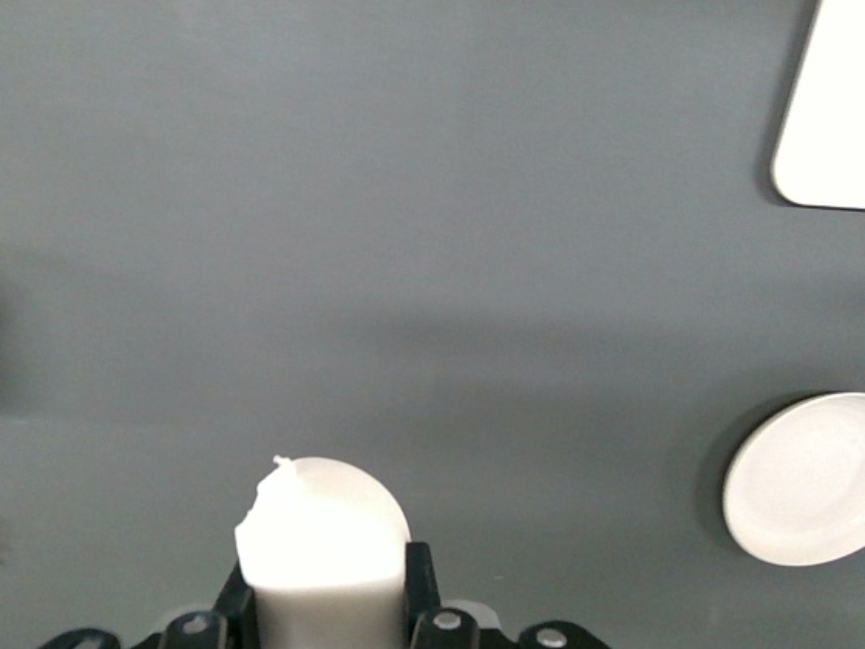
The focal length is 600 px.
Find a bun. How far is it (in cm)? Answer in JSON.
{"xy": [325, 532], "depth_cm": 12.8}
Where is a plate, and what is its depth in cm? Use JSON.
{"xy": [799, 499], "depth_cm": 61.8}
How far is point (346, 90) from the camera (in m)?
0.47
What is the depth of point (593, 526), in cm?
62.5
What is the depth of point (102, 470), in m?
0.58
